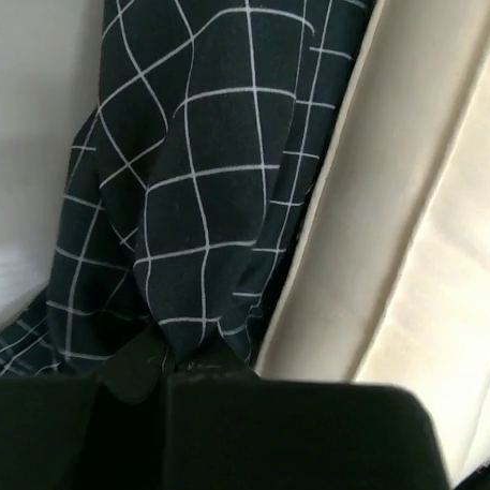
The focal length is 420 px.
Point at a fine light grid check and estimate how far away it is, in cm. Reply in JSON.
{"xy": [197, 150], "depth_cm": 10.8}
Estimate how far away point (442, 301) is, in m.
0.14
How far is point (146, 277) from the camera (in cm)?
11.3
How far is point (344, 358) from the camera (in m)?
0.14
